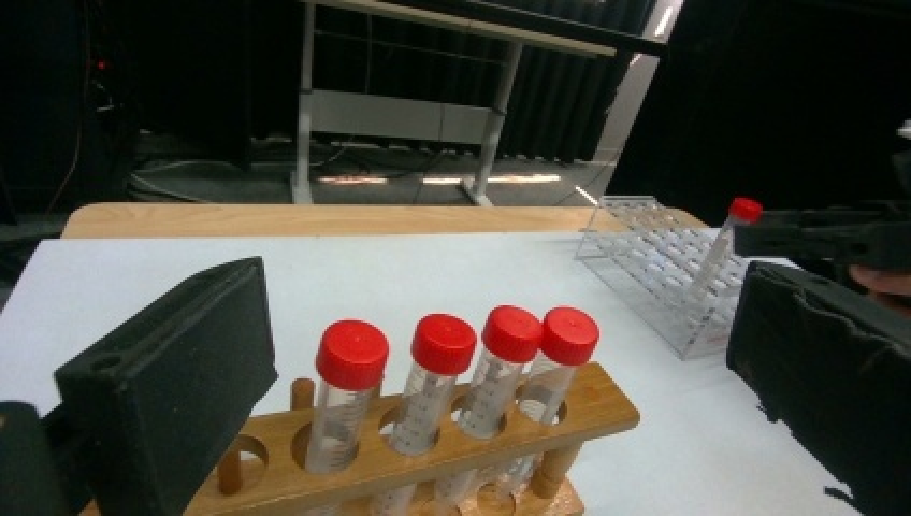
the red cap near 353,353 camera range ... 138 mm
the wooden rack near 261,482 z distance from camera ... 146 mm
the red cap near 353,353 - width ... 19 mm
